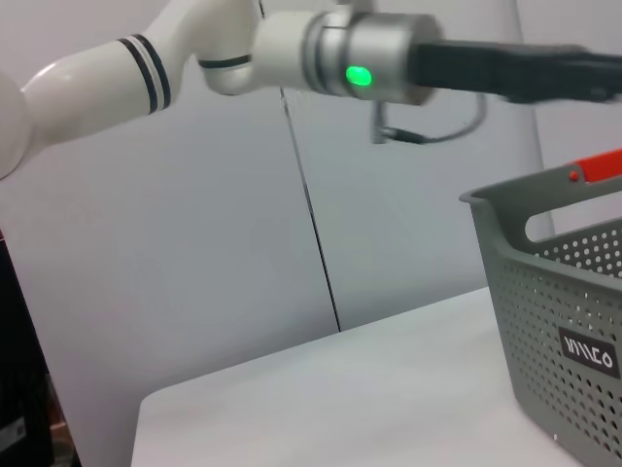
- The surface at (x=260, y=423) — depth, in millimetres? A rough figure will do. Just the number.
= 619
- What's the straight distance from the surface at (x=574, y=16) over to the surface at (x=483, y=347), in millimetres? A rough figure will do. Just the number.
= 411
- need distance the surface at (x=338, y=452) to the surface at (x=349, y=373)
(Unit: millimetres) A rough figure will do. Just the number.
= 164
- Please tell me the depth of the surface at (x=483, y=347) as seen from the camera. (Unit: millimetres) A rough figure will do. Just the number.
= 668
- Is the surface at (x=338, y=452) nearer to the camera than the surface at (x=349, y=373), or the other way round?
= surface at (x=338, y=452)
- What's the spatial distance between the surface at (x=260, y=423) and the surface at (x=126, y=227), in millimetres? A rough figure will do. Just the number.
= 327
